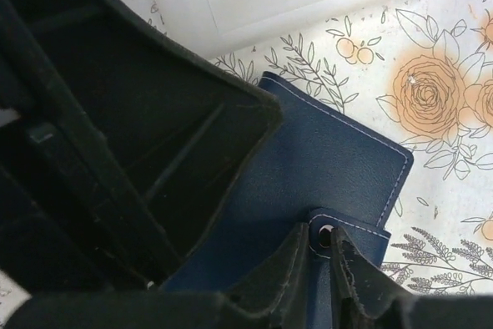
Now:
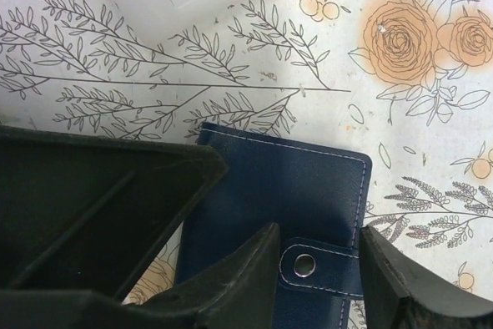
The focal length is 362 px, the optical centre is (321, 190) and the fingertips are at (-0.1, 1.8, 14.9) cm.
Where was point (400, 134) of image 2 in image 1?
[416, 185]
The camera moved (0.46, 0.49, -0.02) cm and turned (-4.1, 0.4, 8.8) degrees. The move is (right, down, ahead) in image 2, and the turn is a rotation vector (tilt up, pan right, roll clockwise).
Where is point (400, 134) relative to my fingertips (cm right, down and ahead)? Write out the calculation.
In image 1: (416, 185)
Lens distortion: small, but the shift is too small to rely on once the turn is undone
Estimated depth ≈ 17.9 cm
Right of the camera = (x − centre x) × depth / focal length = (400 − 321) × 17.9 / 362 = 3.9 cm
Down from the camera = (y − centre y) × depth / focal length = (134 − 190) × 17.9 / 362 = -2.8 cm
From the fingertips = (right, down, depth) − fingertips = (3.9, -2.8, 17.9) − (-0.1, 1.8, 14.9) = (4.0, -4.6, 3.0) cm
If I closed now, would that point be between the fingertips? no
